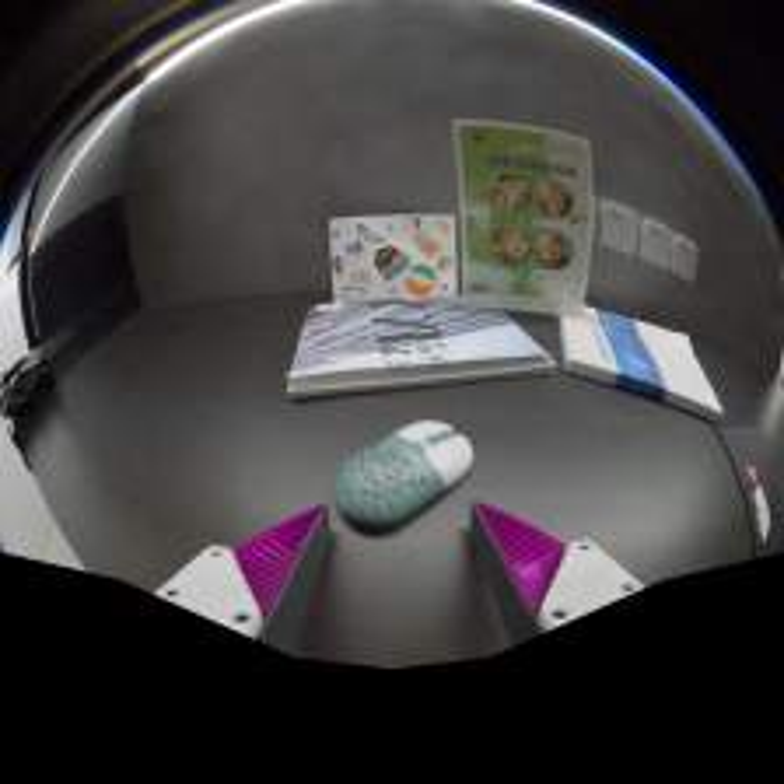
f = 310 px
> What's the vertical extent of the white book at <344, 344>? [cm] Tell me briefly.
Its top is 2.3 cm up.
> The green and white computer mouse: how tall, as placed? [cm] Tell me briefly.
I'd say 2.8 cm.
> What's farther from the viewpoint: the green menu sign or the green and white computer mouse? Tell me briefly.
The green menu sign.
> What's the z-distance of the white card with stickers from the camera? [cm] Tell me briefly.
About 47.4 cm from the camera.
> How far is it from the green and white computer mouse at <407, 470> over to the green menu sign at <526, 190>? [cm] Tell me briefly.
I'd say 41.3 cm.
